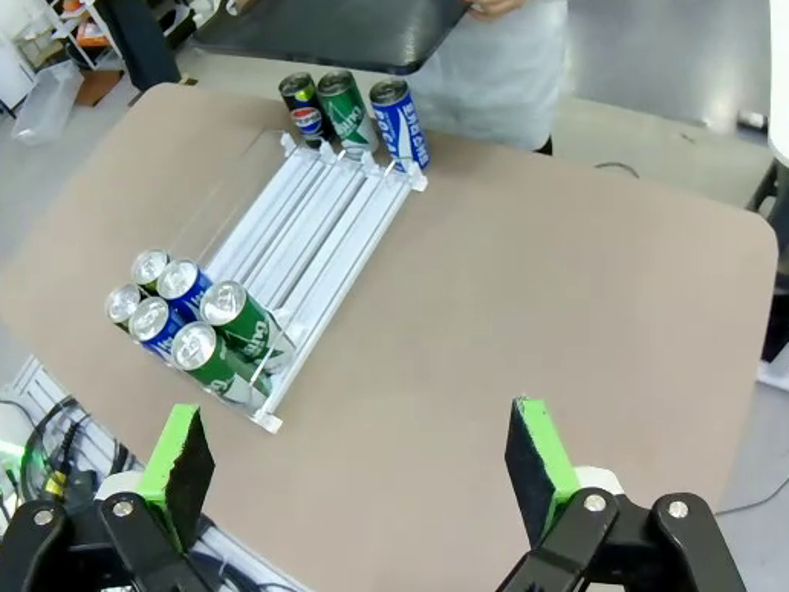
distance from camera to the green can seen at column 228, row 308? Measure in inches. 21.1 in
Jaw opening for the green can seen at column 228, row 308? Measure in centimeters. 5.1 cm
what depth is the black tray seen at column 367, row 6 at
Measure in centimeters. 70.3 cm
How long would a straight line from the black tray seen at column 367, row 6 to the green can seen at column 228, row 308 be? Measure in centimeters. 43.7 cm
